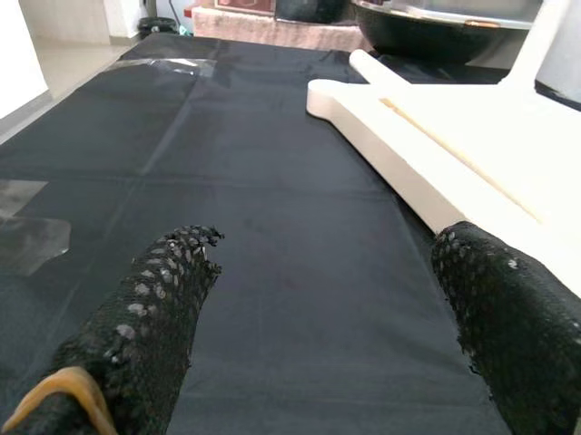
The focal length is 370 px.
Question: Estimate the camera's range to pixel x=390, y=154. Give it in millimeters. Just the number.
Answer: 360

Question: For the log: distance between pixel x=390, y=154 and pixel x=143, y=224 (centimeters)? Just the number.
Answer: 23.4

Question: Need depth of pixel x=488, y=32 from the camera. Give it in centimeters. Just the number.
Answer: 71.2

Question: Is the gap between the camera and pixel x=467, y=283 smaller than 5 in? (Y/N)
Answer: Y

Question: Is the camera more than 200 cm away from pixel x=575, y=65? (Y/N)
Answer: N

